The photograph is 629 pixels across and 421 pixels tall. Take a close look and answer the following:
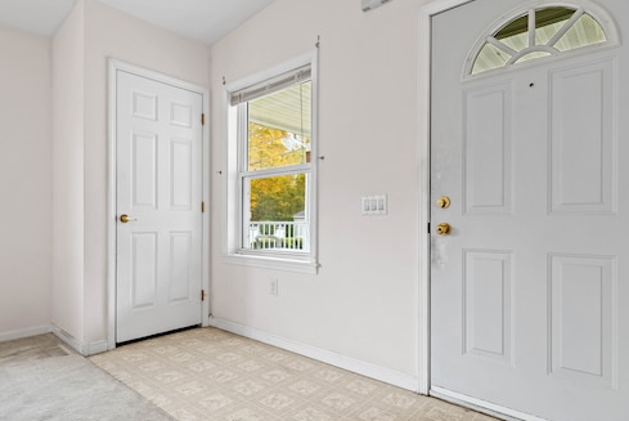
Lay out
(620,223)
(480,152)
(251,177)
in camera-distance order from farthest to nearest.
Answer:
(251,177)
(480,152)
(620,223)

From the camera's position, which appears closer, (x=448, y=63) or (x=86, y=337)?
(x=448, y=63)

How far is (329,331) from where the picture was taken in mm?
2754

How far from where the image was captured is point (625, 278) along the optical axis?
179cm

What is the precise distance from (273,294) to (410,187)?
141cm

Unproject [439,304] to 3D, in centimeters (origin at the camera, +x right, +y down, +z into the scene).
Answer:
(68, 52, 226)

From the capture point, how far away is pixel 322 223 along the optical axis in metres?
2.82

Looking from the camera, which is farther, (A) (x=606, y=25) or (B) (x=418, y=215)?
(B) (x=418, y=215)

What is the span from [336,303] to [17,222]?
2752mm

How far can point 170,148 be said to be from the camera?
11.0 ft

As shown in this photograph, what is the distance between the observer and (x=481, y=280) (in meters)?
2.15

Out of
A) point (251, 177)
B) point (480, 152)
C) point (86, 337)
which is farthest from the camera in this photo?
point (251, 177)

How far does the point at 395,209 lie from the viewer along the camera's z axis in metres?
2.44

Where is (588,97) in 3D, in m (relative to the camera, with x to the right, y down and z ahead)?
(1.20, -0.50, 1.89)

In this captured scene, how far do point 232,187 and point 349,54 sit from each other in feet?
5.00

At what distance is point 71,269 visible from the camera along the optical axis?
3001 mm

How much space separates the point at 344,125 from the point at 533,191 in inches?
46.9

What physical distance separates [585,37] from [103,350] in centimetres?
346

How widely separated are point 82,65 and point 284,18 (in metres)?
1.57

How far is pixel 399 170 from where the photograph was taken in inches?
95.8

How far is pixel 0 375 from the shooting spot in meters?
2.34

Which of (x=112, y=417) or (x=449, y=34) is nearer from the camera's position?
(x=112, y=417)

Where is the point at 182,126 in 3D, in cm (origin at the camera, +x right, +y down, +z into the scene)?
(-118, -74, 343)
